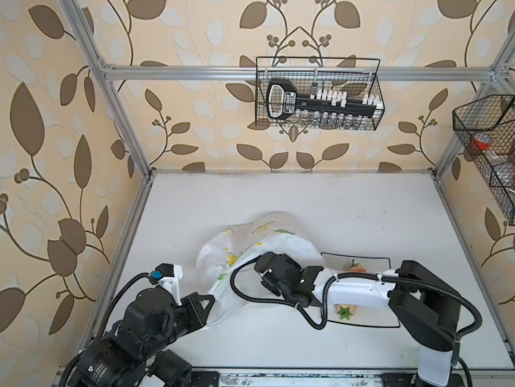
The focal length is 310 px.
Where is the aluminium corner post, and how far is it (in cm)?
(450, 153), 117.2 cm
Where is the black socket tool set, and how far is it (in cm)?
(283, 102), 86.3 cm
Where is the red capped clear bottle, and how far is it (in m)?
(483, 141), 0.895 m
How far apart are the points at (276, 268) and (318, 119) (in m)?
0.466
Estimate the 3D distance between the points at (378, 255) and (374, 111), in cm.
44.3
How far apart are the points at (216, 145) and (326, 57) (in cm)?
50.4
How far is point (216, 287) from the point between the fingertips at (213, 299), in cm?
2.8
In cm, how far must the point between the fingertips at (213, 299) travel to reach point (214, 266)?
11.8
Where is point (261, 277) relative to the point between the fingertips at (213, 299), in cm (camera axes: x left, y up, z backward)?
-10.8, 5.1, 0.3
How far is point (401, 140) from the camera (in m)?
1.136
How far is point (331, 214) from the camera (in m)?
1.102
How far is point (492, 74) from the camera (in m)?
0.926
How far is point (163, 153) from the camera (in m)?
1.211
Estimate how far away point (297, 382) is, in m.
0.766
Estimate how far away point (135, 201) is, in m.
1.206
